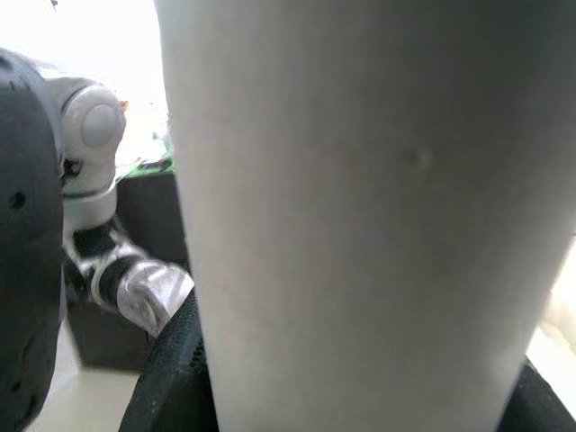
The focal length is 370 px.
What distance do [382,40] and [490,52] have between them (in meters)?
0.011

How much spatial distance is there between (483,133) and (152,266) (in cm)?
31.9

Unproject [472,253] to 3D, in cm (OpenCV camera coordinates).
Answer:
(2.3, 0.5, 4.6)

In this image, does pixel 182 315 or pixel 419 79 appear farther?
pixel 182 315

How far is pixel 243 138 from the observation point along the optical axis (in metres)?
0.045

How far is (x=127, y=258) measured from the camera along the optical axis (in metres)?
0.323

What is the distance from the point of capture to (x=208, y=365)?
6.3 centimetres

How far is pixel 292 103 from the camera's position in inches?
1.64

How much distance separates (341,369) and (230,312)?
0.019 metres

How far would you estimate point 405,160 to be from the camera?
1.63 inches

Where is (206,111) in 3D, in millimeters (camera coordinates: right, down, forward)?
(-10, -13, 47)

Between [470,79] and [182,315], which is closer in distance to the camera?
[470,79]

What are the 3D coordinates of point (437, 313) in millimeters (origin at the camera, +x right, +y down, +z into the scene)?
(21, 14, 49)

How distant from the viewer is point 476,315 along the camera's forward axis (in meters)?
0.050

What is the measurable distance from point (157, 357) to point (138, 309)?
269 mm

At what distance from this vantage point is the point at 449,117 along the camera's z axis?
40 millimetres

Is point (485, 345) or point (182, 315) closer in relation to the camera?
point (485, 345)

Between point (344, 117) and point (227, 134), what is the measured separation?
1.5 cm

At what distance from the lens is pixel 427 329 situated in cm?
5.0

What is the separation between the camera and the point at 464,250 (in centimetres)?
4.6
